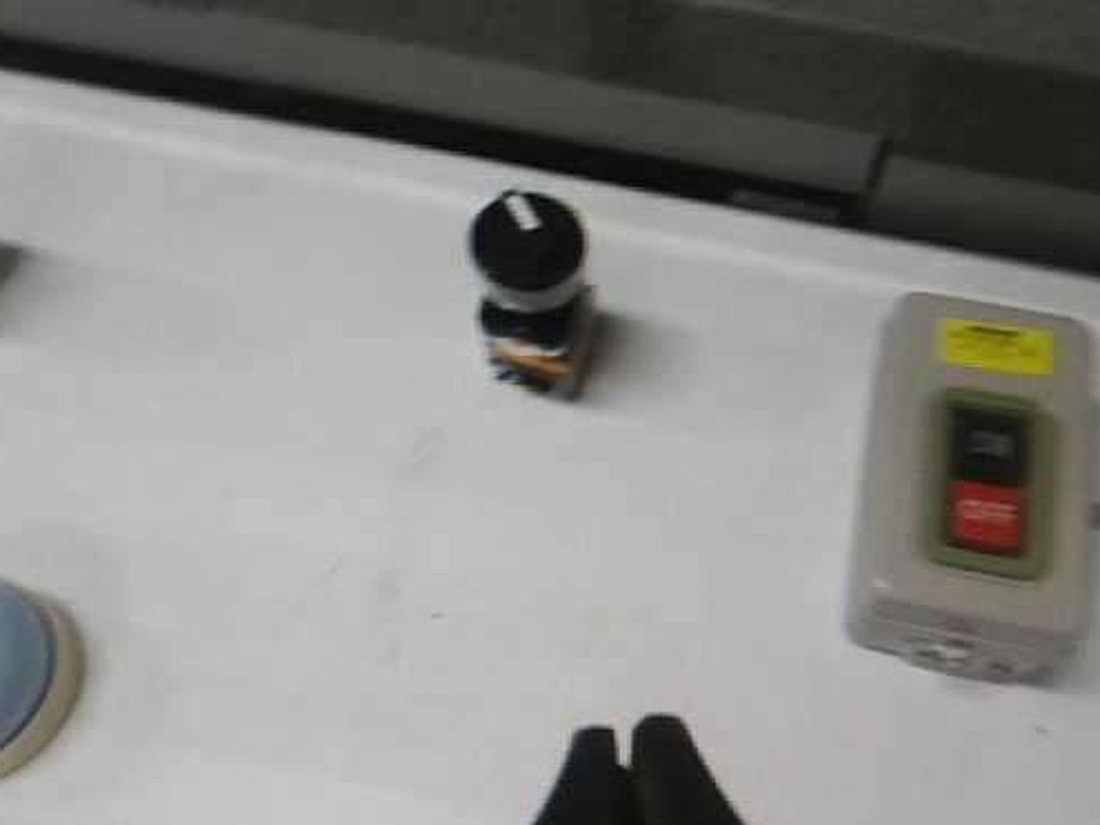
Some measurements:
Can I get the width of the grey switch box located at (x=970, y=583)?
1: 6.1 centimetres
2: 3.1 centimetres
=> 1
